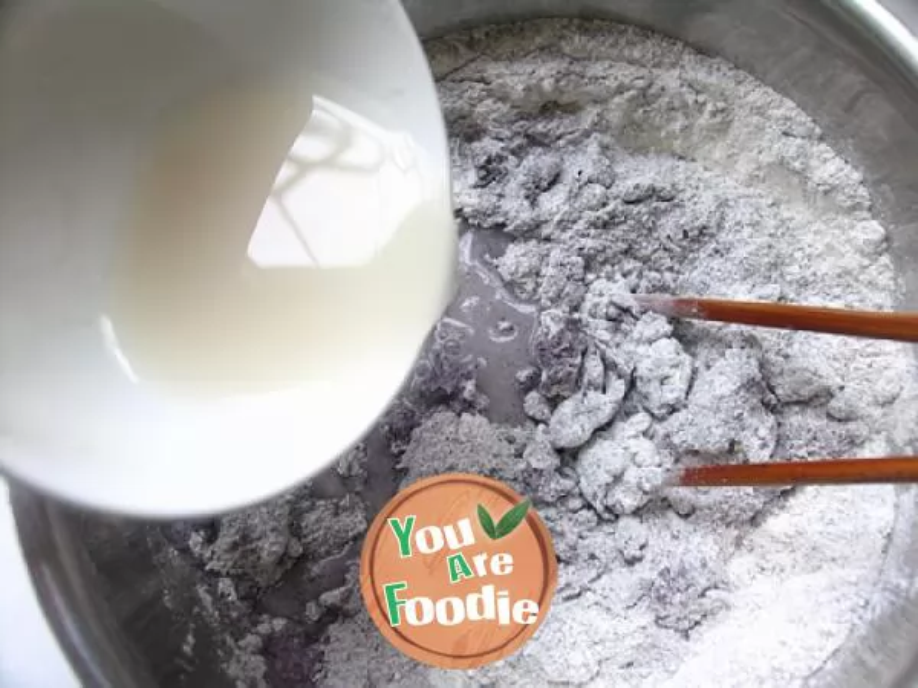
[INFO] width (the pouring white liquid at (277, 248)) (centimetres): 7.5
[INFO] the pouring white liquid at (277, 248) z-depth (centimetres): 37.0
